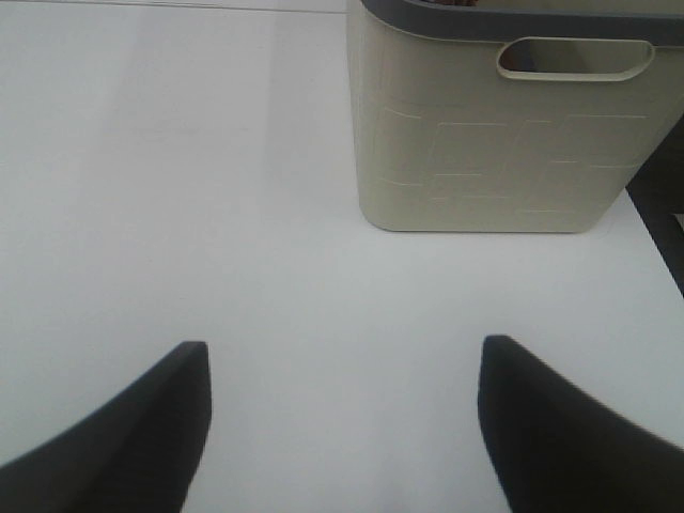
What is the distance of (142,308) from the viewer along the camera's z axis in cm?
40.2

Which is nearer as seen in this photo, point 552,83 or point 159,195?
point 552,83

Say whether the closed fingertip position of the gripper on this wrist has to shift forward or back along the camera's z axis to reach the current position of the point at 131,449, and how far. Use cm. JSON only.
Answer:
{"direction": "back", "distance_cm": 4.3}

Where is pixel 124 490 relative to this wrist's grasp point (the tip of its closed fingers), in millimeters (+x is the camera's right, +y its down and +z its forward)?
(-30, 3, -46)

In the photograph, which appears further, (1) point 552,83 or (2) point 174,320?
(2) point 174,320

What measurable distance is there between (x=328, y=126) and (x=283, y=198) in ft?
0.36

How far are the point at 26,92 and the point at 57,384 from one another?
338 millimetres

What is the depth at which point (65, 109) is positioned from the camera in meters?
0.54

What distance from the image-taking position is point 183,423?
0.327 feet

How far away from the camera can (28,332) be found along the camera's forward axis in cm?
38.4

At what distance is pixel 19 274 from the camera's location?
16.30 inches

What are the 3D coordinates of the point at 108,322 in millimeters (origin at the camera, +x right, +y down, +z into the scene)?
(-170, 61, 393)

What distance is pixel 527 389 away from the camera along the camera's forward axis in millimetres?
96

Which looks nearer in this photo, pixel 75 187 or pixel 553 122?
pixel 553 122

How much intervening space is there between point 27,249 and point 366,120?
0.29m

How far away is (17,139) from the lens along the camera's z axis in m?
0.51

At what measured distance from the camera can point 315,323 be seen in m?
0.40

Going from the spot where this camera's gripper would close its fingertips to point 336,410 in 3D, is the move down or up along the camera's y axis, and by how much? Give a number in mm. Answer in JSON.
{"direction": "down", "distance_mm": 85}

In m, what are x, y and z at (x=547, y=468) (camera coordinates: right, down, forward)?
(0.034, 0.038, 0.089)

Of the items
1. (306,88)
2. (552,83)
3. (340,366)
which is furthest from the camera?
(306,88)

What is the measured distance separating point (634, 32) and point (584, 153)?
9.9 centimetres

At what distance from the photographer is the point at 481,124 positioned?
35.8 centimetres

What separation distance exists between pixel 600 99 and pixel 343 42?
1.250 feet

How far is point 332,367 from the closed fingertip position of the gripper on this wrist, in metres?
0.27

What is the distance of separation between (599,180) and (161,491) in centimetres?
40.1

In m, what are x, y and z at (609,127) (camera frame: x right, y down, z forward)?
(0.181, -0.075, 0.364)

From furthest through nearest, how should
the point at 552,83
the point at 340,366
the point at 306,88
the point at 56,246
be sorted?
the point at 306,88, the point at 56,246, the point at 340,366, the point at 552,83
